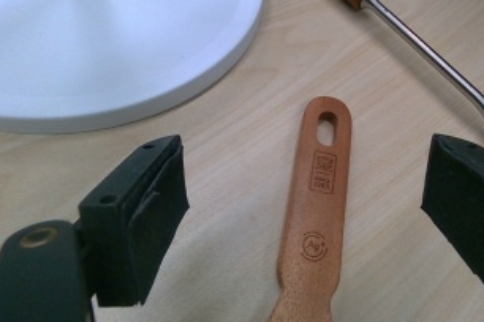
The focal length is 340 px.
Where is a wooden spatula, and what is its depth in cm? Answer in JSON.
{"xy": [315, 212], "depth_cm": 14.6}
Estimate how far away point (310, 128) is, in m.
0.167
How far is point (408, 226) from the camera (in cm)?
15.8
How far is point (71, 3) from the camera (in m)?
0.181
